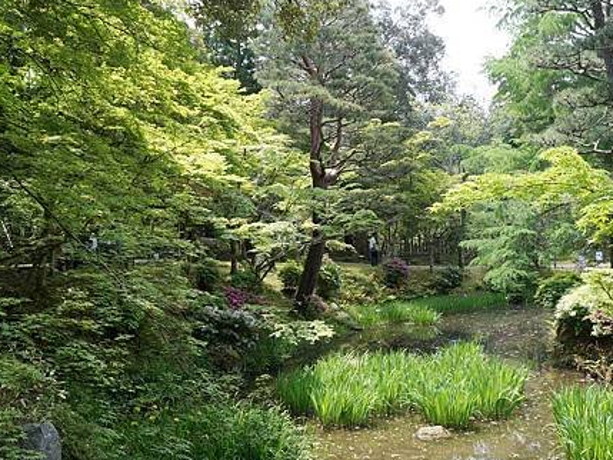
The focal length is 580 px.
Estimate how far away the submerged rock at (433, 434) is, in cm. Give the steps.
Edges: (415, 433), (451, 433)
Physical size ~ 39.6 cm
Size in the image = 451 - 415 = 36 px
Distance = focal length * physical size / size in the image = 580 * 39.6 / 36 = 638.0 cm
